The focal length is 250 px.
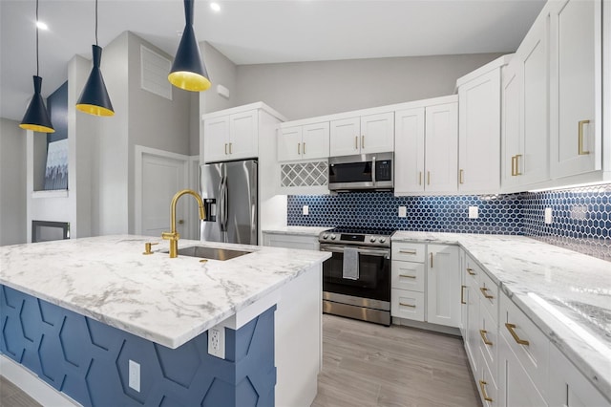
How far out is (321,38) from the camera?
3.12 meters

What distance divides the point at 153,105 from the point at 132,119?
44 centimetres

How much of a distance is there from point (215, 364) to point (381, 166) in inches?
97.0

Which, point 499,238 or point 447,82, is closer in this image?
point 499,238

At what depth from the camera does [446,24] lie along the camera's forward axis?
102 inches

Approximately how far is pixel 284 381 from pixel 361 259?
5.28 ft

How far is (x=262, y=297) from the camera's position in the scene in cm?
99

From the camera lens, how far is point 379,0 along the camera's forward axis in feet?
7.97

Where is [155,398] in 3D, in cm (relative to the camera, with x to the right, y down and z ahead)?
(-65, 84, 109)

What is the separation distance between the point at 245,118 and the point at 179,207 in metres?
1.96

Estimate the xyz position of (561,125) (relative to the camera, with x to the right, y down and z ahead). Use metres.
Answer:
(1.35, -0.41, 1.33)

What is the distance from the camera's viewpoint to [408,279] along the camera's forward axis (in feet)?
8.46

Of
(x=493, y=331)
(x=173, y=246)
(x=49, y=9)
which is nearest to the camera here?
(x=493, y=331)

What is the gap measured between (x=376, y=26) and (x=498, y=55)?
4.74 feet

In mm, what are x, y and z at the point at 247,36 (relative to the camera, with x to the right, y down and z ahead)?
(-749, -2160, 3277)

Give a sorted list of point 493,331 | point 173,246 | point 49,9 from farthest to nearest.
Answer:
point 49,9
point 173,246
point 493,331

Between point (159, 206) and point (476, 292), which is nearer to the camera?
point (476, 292)

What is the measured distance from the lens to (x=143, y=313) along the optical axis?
775 millimetres

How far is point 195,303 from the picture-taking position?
2.76ft

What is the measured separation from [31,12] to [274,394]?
16.0ft

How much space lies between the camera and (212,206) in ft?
10.9

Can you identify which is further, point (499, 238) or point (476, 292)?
point (499, 238)

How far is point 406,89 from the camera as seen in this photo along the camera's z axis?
321cm
